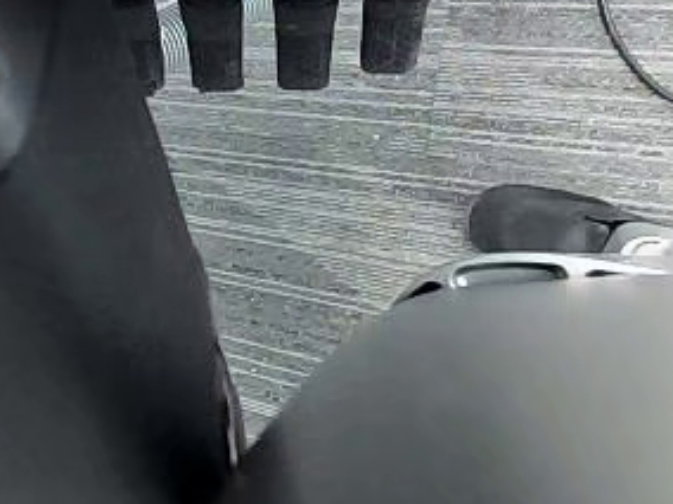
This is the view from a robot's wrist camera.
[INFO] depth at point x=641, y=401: 88mm.
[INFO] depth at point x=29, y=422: 61mm.
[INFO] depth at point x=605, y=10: 553mm.
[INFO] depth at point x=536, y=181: 584mm.
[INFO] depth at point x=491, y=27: 580mm.
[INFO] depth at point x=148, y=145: 64mm.
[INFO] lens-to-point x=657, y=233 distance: 558mm.
